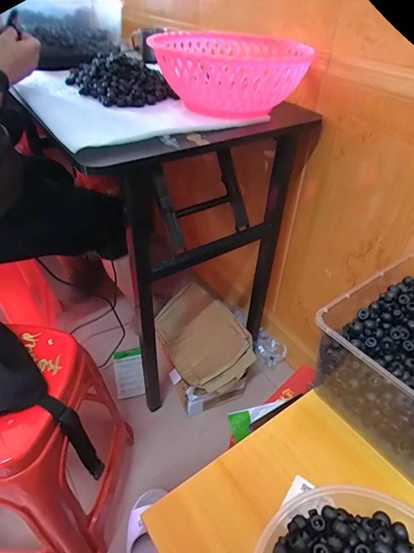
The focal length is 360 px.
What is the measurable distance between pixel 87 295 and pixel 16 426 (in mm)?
734

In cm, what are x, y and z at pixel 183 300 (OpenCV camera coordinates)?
(-6.9, 7.0, 106.9)

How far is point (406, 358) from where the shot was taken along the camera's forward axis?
475 mm

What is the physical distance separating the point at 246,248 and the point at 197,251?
44.9cm

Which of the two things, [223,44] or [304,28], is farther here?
[223,44]

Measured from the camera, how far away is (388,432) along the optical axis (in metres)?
0.422

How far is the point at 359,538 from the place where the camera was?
0.366 m

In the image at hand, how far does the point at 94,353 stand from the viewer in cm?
105.5

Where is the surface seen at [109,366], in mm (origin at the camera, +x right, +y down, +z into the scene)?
(-287, 265, 1057)

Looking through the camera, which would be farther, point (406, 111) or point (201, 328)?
point (201, 328)

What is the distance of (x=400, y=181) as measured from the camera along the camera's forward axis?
0.653 meters

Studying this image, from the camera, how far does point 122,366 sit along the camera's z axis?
1064 millimetres

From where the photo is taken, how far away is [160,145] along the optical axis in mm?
587

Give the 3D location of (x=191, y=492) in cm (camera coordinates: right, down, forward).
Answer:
(-1.8, 24.5, 40.7)

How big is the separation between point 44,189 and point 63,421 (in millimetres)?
483

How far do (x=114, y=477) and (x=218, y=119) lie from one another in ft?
2.517

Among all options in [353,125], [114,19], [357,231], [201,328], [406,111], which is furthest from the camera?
[114,19]

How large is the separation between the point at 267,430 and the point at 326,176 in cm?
56.7

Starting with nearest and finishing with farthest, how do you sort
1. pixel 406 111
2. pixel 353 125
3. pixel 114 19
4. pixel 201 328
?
pixel 406 111, pixel 353 125, pixel 201 328, pixel 114 19

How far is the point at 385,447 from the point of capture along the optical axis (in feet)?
1.448

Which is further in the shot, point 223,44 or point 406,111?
point 223,44

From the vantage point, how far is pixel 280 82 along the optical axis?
61.6 cm

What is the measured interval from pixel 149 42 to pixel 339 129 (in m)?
0.408
